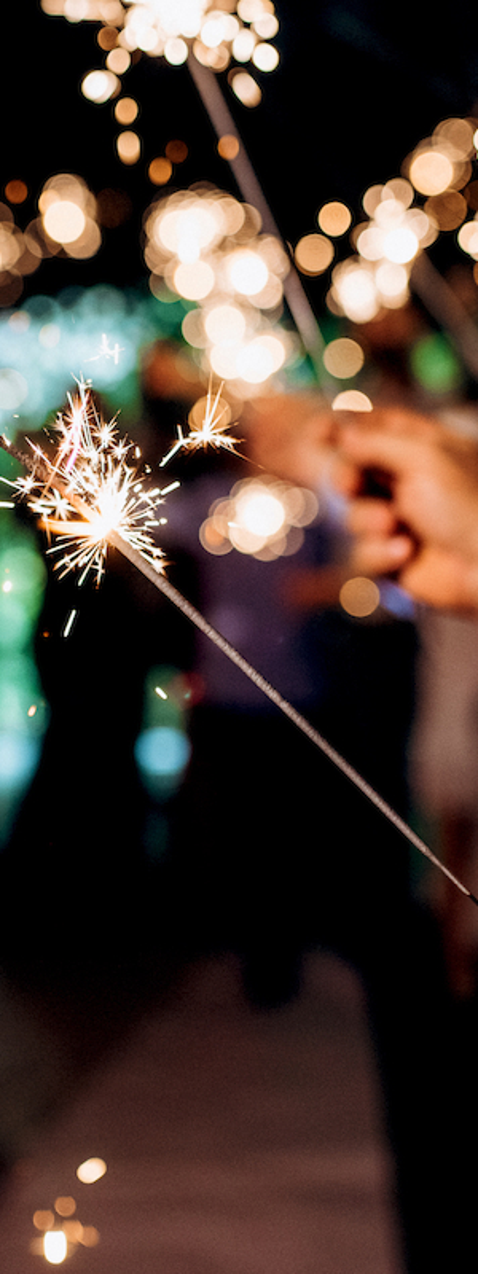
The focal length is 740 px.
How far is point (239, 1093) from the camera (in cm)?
26.8
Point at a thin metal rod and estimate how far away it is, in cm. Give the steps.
Position in the image: (262, 206)
Edges: (191, 53), (322, 387)
Span in the image = sqrt((322 - 191)**2 + (387 - 53)**2) = 359 px
Actual span ~ 17.0 cm
Distance = focal length * actual span / span in the image = 740 * 17.0 / 359 = 35.0 cm
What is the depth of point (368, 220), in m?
0.35
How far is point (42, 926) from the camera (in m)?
0.36
